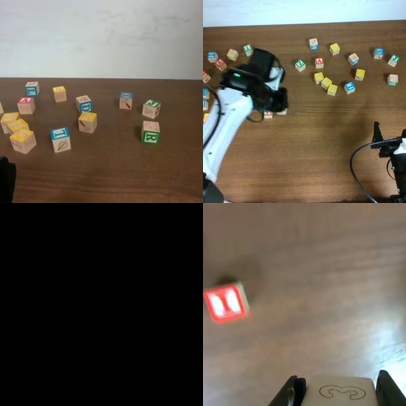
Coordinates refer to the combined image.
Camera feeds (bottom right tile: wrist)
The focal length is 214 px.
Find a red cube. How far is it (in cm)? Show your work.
Location: (225, 302)
Edge pixels: (221, 285), (231, 320)
Apparent size = √((231 − 221)² + (320 − 285)²) = 36 px
Real size ≈ 3.4 cm
Depth = focal length × real size / apparent size = 214 × 3.4 / 36 = 20.2 cm
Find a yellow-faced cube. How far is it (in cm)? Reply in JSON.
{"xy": [336, 403], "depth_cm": 7.3}
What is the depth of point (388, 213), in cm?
25.2
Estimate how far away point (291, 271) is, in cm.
23.7
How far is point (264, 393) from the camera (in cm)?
26.0
